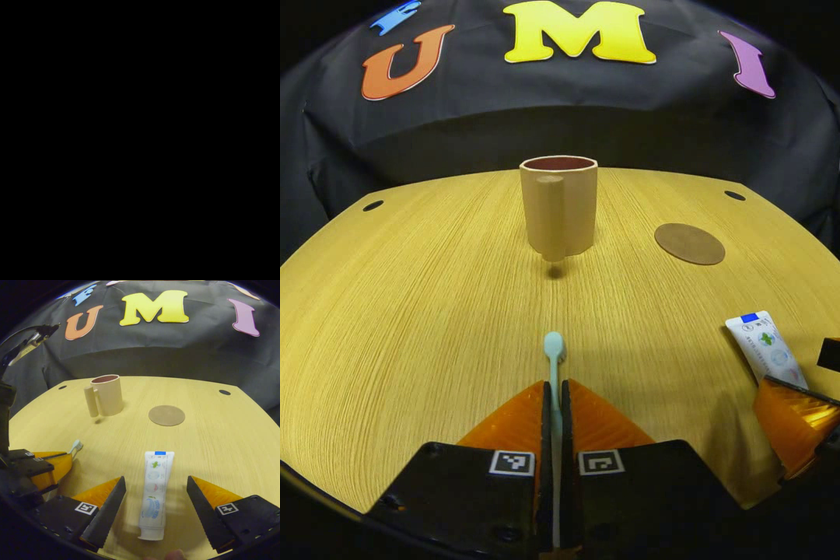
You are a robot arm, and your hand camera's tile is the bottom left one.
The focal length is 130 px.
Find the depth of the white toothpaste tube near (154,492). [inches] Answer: 5.4 inches.
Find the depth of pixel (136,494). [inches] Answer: 5.5 inches.
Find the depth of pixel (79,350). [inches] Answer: 22.3 inches.
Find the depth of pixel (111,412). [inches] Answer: 11.8 inches.
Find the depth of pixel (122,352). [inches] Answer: 21.1 inches.
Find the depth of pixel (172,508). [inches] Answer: 4.6 inches.
